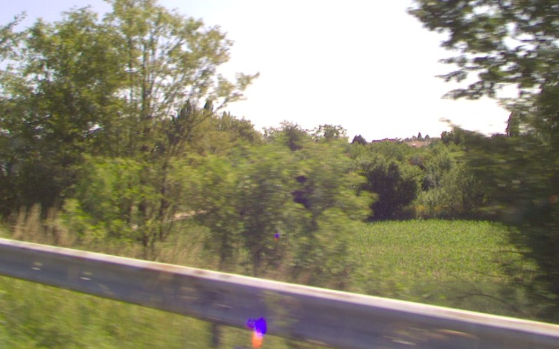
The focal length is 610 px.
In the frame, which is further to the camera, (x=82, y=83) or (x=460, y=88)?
(x=82, y=83)

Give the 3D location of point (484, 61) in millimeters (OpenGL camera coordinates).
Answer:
(2914, 1543, -8577)

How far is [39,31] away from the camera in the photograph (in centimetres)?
1328

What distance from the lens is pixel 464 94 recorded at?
31.1 ft

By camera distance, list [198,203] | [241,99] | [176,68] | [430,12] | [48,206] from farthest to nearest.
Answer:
1. [176,68]
2. [48,206]
3. [241,99]
4. [198,203]
5. [430,12]

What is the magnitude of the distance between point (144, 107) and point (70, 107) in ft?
9.02

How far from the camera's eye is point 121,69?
14610 mm

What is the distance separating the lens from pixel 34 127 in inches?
524

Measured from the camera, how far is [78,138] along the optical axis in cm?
1412

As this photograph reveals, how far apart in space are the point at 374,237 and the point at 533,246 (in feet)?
114

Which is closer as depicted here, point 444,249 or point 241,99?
point 241,99

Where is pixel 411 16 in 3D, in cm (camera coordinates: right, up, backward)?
(189, 217, -862)

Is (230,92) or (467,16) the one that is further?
(230,92)

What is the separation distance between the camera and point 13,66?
1627 centimetres

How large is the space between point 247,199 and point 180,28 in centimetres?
522

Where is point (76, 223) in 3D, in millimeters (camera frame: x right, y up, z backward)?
(-3158, -728, -9738)

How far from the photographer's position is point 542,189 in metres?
6.73

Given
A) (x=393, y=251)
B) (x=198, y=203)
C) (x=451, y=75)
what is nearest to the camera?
(x=451, y=75)

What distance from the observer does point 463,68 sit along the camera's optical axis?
864 cm

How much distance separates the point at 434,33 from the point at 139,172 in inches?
237

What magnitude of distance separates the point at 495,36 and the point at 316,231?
12.6ft

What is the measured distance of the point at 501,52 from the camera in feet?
27.4

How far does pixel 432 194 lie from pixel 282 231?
45.5 meters
